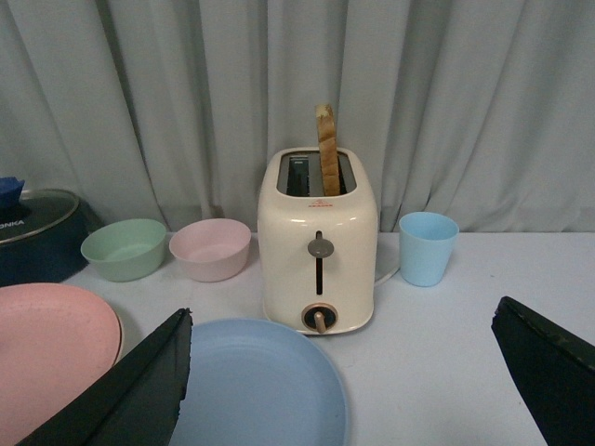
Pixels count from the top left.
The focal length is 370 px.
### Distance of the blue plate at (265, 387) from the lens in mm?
About 372mm.

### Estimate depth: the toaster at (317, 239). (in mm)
About 354mm.

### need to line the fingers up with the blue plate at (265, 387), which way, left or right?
Left.

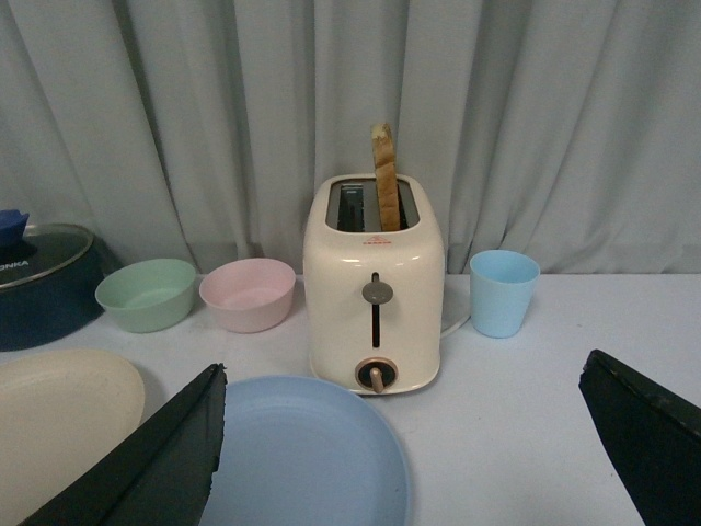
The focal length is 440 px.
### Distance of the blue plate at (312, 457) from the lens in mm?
About 373mm.

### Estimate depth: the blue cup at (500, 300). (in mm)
About 475mm.

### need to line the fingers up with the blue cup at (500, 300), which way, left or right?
Right.

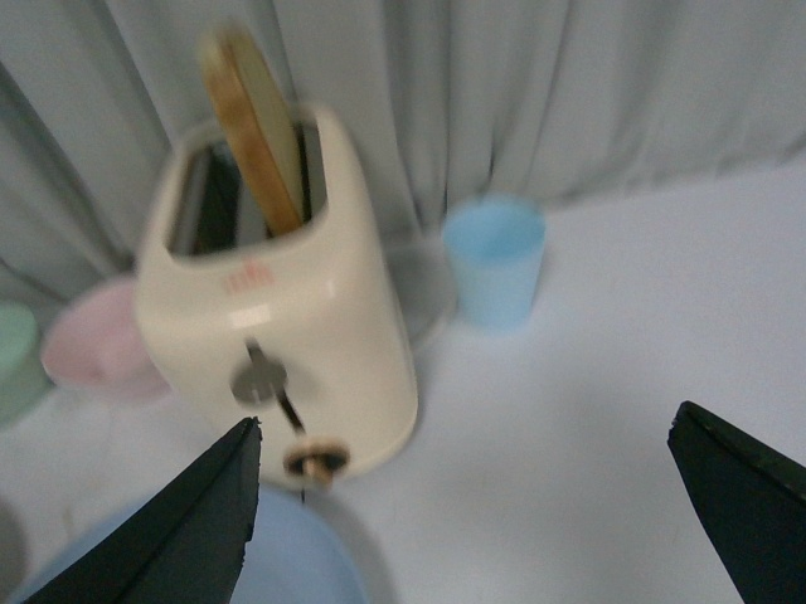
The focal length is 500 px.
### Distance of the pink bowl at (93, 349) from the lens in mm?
About 444mm.

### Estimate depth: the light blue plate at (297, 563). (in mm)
About 313mm.

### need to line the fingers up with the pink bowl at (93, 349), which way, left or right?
Left.

